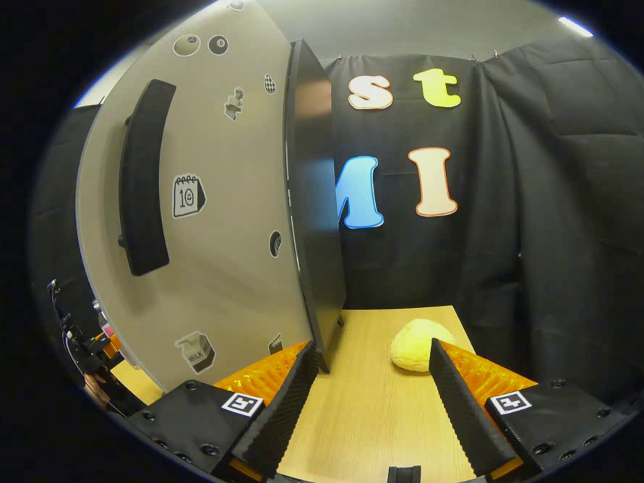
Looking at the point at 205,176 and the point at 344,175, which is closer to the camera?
the point at 205,176

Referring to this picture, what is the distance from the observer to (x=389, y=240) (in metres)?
0.822

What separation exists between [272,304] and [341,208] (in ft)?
1.844

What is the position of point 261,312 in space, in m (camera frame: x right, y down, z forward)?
(-0.086, 0.107, 0.294)

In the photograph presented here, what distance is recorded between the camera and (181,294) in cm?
17.4

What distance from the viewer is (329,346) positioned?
1.931 feet

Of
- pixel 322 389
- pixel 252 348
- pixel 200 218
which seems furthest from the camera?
pixel 322 389

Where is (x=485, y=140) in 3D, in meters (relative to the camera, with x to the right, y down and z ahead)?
(0.617, -0.476, 0.663)

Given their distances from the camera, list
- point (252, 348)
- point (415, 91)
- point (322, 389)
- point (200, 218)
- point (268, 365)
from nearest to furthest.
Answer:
point (268, 365), point (200, 218), point (252, 348), point (322, 389), point (415, 91)

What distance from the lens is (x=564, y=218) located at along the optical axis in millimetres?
422

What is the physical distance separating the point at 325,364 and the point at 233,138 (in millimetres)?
526

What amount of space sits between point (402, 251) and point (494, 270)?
0.389 metres

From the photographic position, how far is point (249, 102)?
253mm

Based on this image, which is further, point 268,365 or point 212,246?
point 212,246

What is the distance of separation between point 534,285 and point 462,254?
12.91 inches

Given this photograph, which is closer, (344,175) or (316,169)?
(316,169)

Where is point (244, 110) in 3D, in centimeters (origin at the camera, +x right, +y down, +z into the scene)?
(-11.3, -19.2, 24.7)

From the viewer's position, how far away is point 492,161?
66.1 cm

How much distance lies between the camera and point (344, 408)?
1.128ft

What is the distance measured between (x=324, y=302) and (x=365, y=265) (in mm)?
395

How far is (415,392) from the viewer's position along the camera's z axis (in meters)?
0.349

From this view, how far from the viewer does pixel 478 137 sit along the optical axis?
683mm

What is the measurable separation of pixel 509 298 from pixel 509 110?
907 mm
